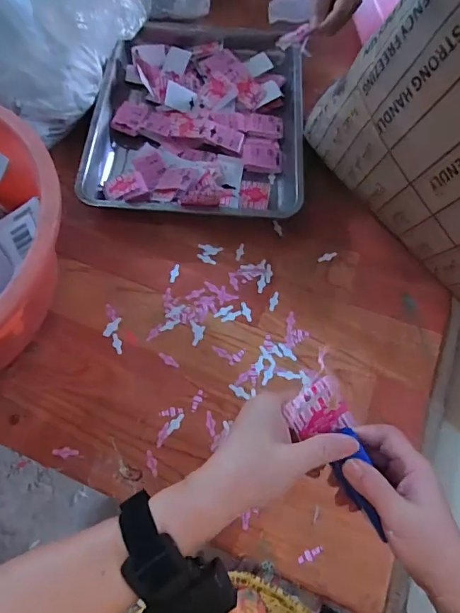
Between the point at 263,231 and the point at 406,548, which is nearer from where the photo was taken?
the point at 406,548

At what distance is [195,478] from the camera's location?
1.049ft

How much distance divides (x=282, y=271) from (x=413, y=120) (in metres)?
0.265

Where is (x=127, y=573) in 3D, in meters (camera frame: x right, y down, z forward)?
(-0.065, 0.168, 0.284)

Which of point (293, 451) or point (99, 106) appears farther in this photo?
point (99, 106)

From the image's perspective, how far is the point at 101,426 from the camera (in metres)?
0.553

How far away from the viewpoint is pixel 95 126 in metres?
0.724

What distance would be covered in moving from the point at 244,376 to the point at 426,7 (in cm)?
43.9

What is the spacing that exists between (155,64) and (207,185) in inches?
11.96

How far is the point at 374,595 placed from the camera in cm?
48.0

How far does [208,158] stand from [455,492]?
60.0cm

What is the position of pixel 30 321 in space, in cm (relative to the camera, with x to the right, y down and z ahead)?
(-24.8, 1.8, 55.8)

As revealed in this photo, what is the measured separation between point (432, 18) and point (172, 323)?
0.446m

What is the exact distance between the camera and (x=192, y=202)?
0.646 meters

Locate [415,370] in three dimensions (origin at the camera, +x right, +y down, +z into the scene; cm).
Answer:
(24.7, 8.5, 60.0)

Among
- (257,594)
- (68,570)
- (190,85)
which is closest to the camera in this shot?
(68,570)

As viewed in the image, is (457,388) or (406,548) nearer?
(406,548)

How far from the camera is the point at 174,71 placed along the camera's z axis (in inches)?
32.89

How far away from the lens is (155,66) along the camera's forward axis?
2.689 feet

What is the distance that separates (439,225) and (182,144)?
1.436 ft

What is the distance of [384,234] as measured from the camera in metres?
0.696

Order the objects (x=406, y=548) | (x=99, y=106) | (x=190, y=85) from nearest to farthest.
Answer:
1. (x=406, y=548)
2. (x=99, y=106)
3. (x=190, y=85)

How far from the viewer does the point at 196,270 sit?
2.184 feet
